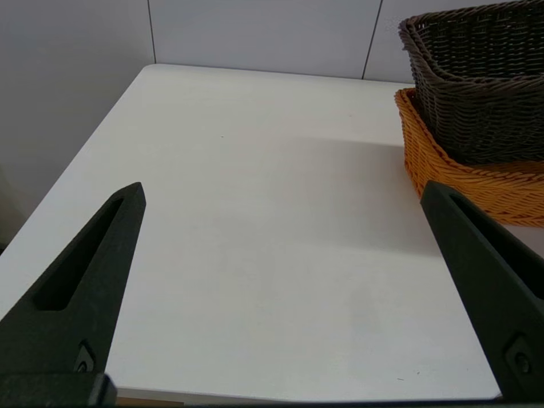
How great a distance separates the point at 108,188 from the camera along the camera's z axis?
0.419 metres

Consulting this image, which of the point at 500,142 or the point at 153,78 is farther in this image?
the point at 153,78

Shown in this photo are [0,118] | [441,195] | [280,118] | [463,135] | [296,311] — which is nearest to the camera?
[441,195]

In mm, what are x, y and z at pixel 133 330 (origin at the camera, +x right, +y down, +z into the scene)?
(-113, 103, 294)

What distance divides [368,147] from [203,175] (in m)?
0.246

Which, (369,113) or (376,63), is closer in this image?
(369,113)

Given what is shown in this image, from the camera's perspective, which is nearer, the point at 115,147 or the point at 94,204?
the point at 94,204

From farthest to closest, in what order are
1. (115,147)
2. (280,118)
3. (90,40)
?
(90,40)
(280,118)
(115,147)

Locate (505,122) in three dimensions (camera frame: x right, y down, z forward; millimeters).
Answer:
(232, -81, 372)

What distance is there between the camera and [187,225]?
38.9 cm

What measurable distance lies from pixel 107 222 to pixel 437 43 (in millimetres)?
503

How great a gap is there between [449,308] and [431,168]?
144 millimetres

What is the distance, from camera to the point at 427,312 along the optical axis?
339mm

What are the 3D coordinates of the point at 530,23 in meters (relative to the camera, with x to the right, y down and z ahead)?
(0.321, -0.225, 0.467)

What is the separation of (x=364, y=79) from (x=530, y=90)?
40.7cm

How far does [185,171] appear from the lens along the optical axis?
0.456m

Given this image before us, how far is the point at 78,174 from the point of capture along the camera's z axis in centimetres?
43.1

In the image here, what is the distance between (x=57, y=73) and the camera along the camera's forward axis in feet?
2.314

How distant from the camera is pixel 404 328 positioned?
32.3 centimetres

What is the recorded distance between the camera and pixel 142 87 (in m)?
0.611

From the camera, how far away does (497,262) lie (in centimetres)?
8.7

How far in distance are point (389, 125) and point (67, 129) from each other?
0.666 meters

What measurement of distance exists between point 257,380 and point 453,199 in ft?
0.726
